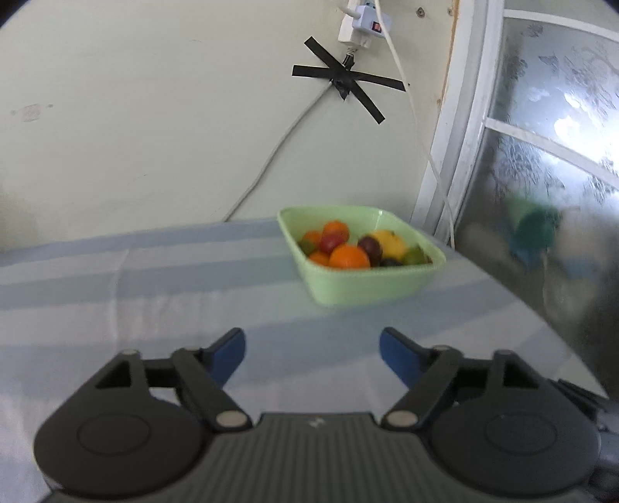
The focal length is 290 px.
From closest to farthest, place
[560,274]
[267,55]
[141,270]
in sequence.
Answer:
[141,270], [267,55], [560,274]

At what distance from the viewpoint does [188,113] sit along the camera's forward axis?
335 mm

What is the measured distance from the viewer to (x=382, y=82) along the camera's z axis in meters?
0.424

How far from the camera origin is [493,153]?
469mm

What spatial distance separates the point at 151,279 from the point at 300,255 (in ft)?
0.567

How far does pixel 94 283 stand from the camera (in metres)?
0.258

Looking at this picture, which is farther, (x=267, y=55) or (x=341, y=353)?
(x=267, y=55)

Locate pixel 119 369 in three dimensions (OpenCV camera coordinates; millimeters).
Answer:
(-68, 35, 78)

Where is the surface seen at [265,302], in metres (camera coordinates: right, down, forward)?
(-0.050, 0.036, 0.285)

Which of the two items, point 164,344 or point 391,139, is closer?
point 164,344

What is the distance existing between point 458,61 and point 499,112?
0.438ft

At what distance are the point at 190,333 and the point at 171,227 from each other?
0.818 feet

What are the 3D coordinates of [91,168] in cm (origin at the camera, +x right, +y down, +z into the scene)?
(-32.5, -14.0, 30.4)

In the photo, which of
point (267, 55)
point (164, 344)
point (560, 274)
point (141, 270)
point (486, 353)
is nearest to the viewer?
point (164, 344)

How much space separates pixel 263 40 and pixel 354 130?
0.733ft

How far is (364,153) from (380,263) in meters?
0.293

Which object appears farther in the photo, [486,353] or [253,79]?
[253,79]

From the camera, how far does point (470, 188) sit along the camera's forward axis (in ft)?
1.773

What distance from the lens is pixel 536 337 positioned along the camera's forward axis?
0.281 metres

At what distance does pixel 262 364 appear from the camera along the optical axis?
0.218m

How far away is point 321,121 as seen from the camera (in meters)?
0.429

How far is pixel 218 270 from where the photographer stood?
321mm

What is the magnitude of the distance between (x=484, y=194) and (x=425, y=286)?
32.1 centimetres
